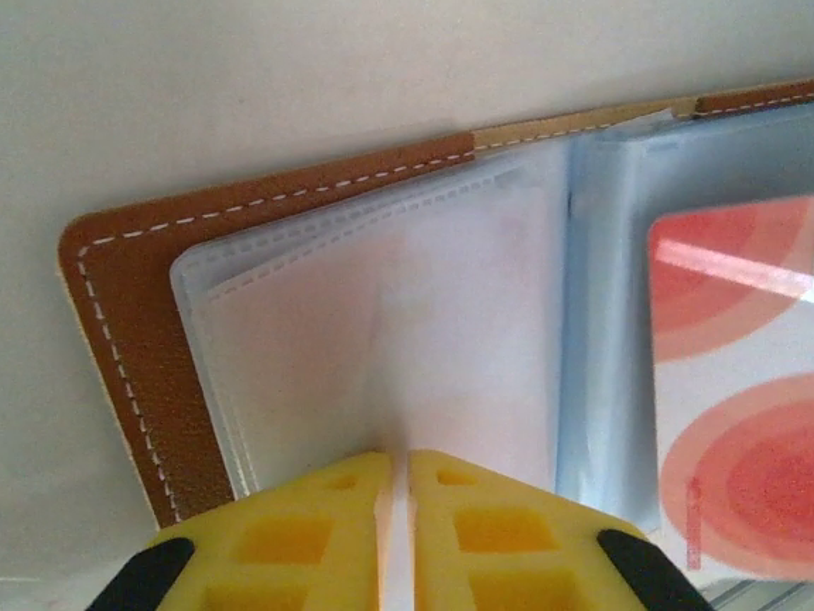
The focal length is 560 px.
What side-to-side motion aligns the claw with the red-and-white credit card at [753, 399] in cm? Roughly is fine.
right by 7 cm
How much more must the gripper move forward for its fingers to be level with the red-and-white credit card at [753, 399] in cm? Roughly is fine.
1 cm
